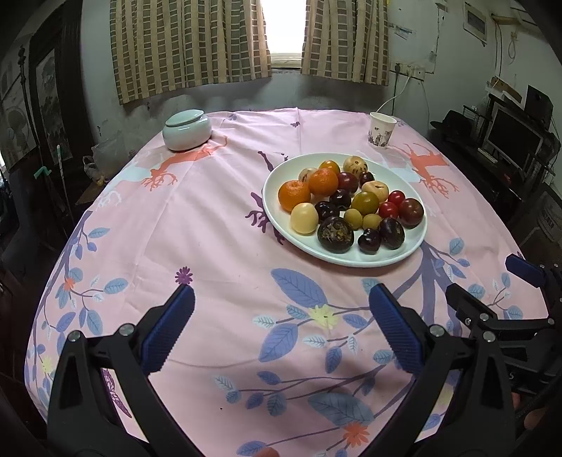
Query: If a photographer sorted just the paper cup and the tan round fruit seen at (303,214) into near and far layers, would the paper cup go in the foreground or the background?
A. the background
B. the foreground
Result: A
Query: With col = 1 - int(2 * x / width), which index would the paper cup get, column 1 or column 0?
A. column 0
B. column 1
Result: A
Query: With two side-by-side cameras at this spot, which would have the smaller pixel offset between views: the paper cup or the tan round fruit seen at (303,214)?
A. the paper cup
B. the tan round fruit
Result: A
